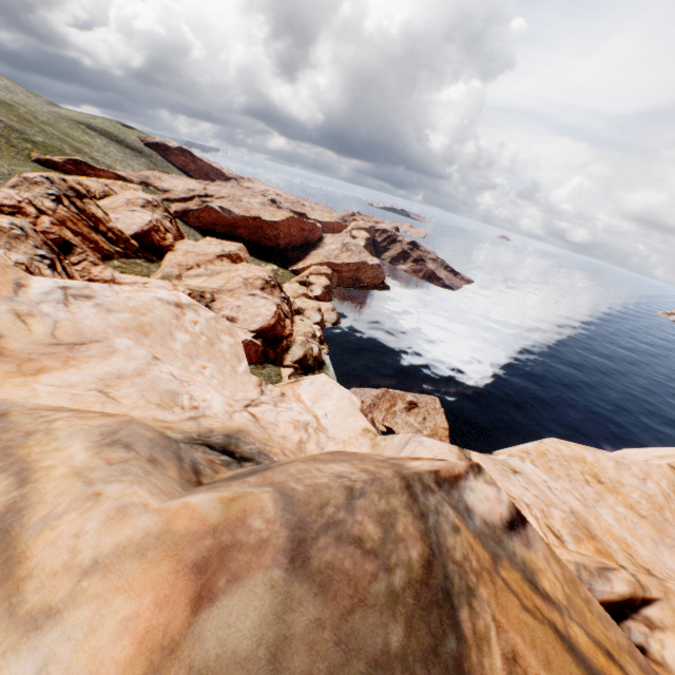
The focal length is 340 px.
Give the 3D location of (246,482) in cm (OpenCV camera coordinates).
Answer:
(-119, 190, 442)

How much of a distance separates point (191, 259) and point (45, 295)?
4566cm

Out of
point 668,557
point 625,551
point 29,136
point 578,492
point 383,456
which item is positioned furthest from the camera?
point 29,136

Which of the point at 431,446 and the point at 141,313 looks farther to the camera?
the point at 141,313

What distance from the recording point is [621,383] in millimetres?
75875

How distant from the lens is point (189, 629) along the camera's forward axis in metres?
2.76

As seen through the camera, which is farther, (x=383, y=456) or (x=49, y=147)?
(x=49, y=147)

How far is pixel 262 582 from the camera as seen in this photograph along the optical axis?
3141 millimetres

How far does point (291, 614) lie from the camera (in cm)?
295

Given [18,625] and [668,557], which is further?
[668,557]

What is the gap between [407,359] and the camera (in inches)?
2345

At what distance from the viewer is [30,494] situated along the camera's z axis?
3.73 meters

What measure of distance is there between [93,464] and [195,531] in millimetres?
1895

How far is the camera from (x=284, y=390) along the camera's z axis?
15500 mm

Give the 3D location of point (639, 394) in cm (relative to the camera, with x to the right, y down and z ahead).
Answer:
(6508, 1238, 7269)

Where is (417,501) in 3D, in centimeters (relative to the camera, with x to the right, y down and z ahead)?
(100, 206, 423)

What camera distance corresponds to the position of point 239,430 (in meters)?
9.53

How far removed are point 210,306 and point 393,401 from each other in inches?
1070

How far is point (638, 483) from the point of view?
42.4 ft

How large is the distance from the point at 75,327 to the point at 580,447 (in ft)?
65.4

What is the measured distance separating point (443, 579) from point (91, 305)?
43.2ft

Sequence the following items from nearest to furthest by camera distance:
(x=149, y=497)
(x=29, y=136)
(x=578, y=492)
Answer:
1. (x=149, y=497)
2. (x=578, y=492)
3. (x=29, y=136)

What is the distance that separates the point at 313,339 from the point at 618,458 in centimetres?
3867
